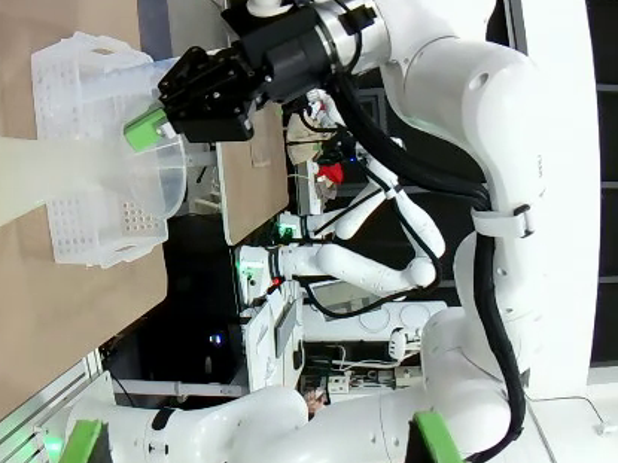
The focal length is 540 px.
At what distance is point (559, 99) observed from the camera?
4419 mm

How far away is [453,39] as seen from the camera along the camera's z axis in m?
0.45

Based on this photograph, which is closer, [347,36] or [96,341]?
[347,36]

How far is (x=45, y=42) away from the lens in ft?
2.03

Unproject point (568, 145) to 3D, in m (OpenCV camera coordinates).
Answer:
(2.338, -0.809, 4.460)

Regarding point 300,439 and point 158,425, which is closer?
point 300,439

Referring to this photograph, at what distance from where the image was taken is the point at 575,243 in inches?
179.06

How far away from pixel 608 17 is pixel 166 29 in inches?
154.80

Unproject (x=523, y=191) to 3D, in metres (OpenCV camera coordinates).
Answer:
(0.191, -0.038, 0.456)

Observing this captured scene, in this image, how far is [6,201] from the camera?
431 millimetres

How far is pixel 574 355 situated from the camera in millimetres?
4661

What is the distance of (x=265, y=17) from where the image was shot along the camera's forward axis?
412mm

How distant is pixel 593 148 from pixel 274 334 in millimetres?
3706

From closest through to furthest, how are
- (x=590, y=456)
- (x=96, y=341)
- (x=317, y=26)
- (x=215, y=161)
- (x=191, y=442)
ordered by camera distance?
(x=317, y=26) → (x=96, y=341) → (x=191, y=442) → (x=215, y=161) → (x=590, y=456)

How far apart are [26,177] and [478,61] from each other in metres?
0.39

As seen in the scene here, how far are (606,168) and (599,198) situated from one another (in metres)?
0.30

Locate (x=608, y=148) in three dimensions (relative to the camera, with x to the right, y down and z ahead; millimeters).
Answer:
(2786, -819, 4463)

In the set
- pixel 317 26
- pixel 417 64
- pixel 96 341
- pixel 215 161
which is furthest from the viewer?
pixel 215 161

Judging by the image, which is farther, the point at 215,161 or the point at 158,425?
the point at 215,161

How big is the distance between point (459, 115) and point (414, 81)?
0.204ft

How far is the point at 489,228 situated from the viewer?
490 mm

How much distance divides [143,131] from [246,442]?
489mm

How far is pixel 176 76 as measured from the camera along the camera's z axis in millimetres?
456
